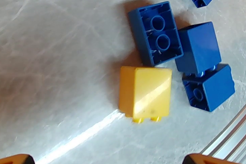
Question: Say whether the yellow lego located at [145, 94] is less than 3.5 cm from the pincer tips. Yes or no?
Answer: no

